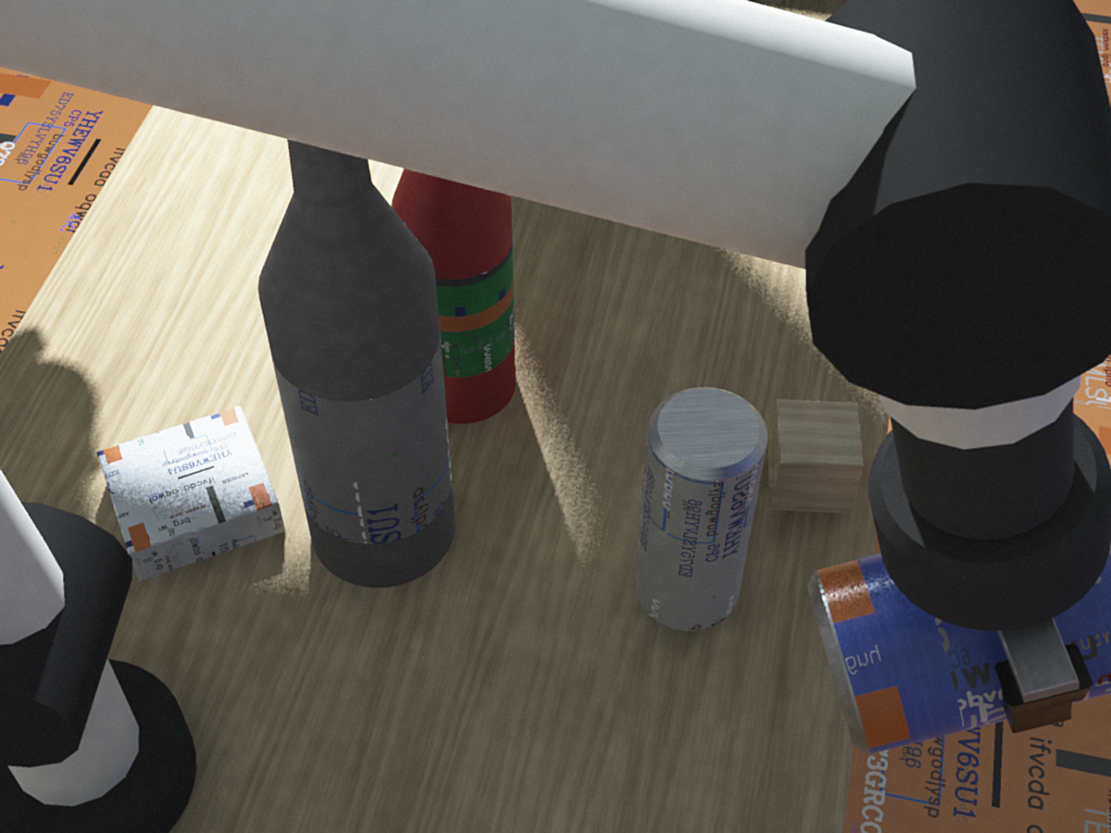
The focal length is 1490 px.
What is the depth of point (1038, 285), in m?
0.323
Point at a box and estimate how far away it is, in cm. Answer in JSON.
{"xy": [191, 492], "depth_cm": 76.7}
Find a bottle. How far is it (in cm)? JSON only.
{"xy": [359, 373], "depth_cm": 63.3}
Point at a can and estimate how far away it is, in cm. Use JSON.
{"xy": [697, 505], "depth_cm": 66.0}
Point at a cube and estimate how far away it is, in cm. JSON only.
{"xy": [814, 456], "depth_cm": 76.4}
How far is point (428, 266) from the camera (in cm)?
63.9
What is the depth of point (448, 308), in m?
0.758
